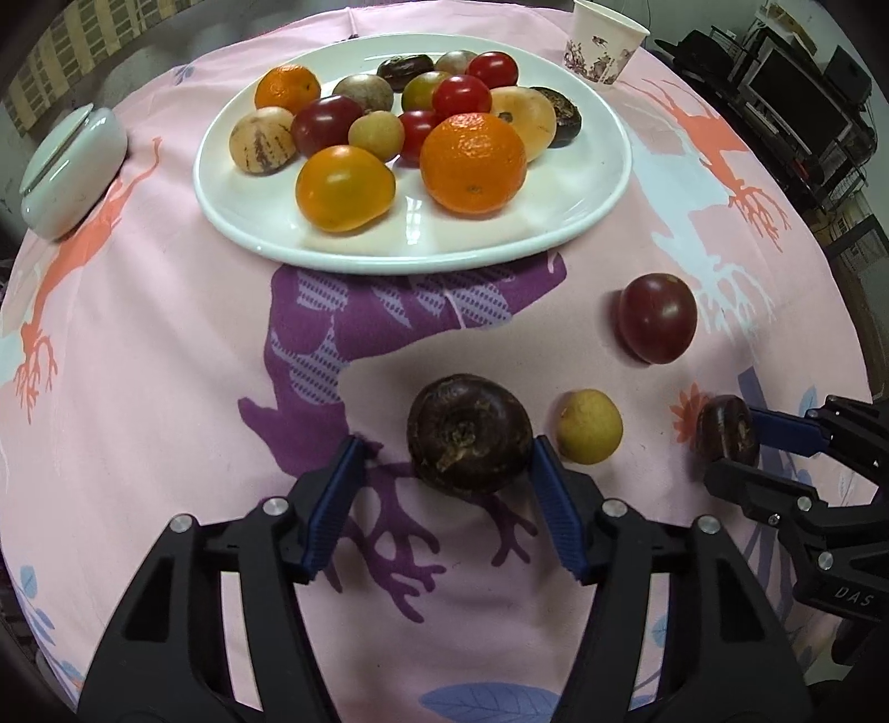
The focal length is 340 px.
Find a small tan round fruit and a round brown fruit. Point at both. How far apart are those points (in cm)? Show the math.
Small tan round fruit: at (590, 425), depth ≈ 11.3 cm
Round brown fruit: at (467, 427), depth ≈ 10.7 cm
Offset in the image plane ≈ 4.5 cm
Depth offset = 11.3 − 10.7 = 0.6 cm
Distance = √(offset in the image plane² + depth offset²) = √(4.5² + 0.6²) = 4.5 cm
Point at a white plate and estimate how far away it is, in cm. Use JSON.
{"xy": [578, 182], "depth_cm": 16.4}
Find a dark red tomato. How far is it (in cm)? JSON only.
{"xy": [659, 307], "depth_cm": 11.8}
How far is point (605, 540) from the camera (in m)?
0.066
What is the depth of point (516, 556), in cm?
11.3
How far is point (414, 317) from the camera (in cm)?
13.8
